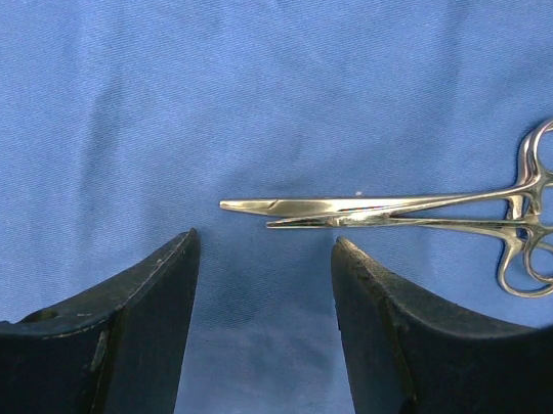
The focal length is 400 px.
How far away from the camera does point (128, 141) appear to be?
0.140 meters

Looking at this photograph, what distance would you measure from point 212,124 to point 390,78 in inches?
2.53

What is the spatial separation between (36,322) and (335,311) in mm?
115

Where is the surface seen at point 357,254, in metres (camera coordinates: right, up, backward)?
(0.025, -0.014, -0.123)

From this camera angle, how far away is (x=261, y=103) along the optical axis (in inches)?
5.50

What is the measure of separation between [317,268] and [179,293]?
0.057 m

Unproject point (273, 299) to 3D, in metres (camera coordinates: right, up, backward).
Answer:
(-0.001, -0.036, -0.159)

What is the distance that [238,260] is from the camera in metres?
0.155

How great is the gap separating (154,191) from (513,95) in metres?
0.135

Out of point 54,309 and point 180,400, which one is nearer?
point 54,309

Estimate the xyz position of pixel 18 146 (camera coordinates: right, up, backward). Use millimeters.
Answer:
(-92, 21, -139)

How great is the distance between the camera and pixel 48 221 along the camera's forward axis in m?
0.146

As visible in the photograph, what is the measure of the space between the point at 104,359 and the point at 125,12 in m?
0.110

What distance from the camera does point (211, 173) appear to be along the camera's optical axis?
0.477 feet

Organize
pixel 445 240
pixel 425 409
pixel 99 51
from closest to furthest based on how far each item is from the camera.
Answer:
pixel 425 409 < pixel 99 51 < pixel 445 240

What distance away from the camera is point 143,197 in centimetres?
14.6

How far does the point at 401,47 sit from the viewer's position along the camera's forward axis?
137 millimetres

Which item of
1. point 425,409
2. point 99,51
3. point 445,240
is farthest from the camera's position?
point 445,240

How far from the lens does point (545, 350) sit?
0.041 m

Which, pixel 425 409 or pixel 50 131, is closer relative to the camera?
pixel 425 409

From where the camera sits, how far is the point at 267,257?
0.508 ft

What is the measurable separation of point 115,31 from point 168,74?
22 millimetres

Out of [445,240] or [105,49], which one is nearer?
[105,49]
